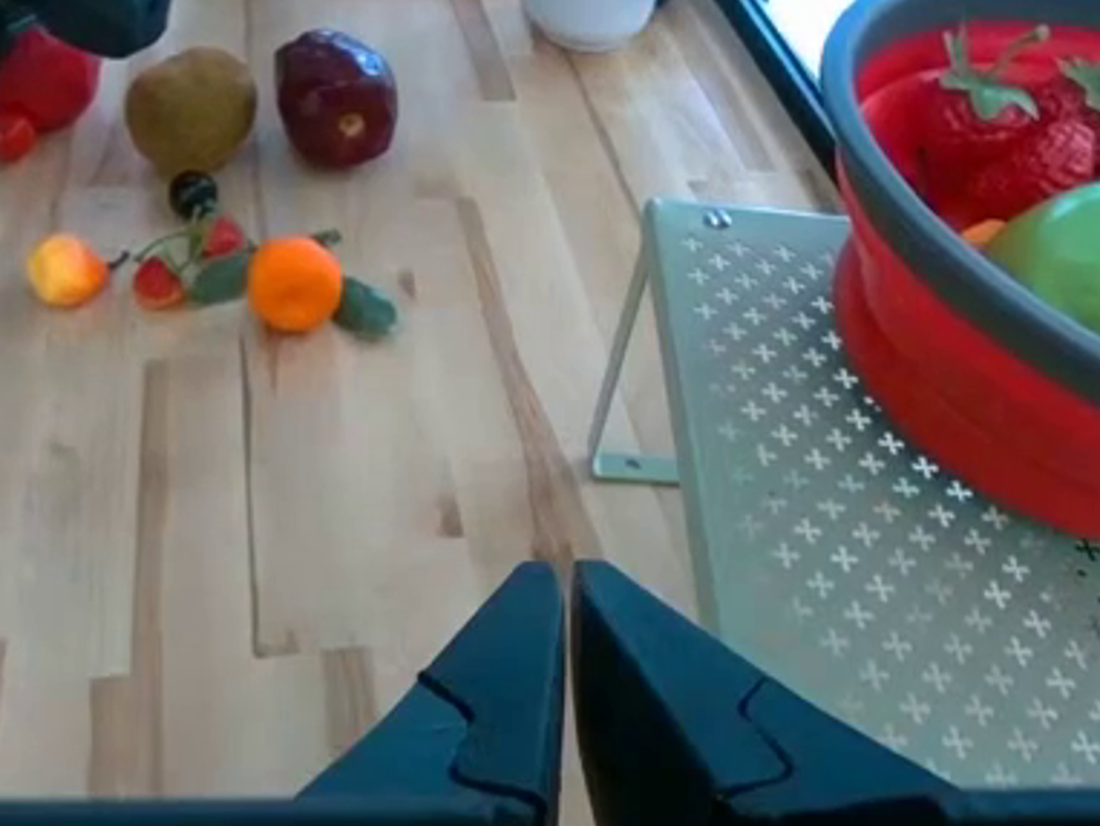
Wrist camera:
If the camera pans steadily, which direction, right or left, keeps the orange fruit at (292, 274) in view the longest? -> Left
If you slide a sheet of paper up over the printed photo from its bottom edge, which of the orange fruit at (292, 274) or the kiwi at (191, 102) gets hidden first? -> The orange fruit
